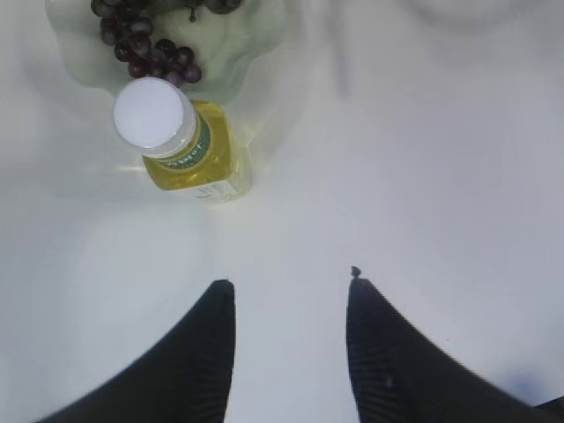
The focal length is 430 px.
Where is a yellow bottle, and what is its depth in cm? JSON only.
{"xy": [190, 152], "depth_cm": 25.8}
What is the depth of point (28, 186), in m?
0.437
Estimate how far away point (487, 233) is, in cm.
41.3
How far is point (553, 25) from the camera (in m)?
0.432
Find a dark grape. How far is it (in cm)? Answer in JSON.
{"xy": [192, 72], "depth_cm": 42.6}
